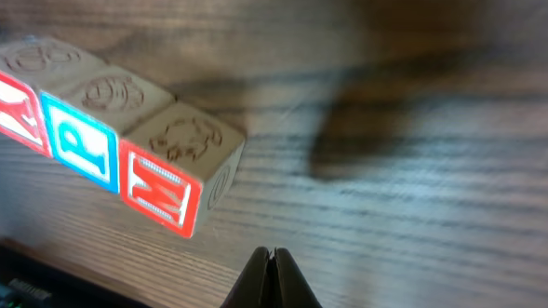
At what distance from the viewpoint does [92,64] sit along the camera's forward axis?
0.364ft

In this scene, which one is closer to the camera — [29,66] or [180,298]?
[29,66]

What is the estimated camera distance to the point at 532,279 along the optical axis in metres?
0.100

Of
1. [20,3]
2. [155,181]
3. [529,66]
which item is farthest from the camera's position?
[20,3]

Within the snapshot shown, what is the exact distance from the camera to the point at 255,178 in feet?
0.395

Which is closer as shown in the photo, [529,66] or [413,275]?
[529,66]

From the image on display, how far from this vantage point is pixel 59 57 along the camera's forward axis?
4.27 inches

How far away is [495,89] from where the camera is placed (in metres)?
0.075

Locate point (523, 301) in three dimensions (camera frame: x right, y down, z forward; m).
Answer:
(0.087, 0.051, 0.106)

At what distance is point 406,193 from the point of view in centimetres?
10.0

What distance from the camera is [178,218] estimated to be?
100 mm

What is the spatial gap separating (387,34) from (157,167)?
74 millimetres

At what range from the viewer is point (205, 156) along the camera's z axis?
95mm

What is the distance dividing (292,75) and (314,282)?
0.099m

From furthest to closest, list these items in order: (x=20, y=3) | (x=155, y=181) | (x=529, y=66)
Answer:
(x=20, y=3) > (x=155, y=181) > (x=529, y=66)

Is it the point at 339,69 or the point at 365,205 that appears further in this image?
the point at 365,205

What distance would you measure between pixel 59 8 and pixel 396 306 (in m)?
0.181

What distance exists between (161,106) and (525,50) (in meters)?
0.104

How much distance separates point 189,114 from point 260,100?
0.027m

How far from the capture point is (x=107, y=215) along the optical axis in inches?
7.13

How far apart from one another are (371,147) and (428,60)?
0.030 meters

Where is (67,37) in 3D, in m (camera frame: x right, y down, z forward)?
(-0.081, -0.046, 0.116)

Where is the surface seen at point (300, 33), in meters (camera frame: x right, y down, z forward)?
(0.008, -0.034, 0.085)
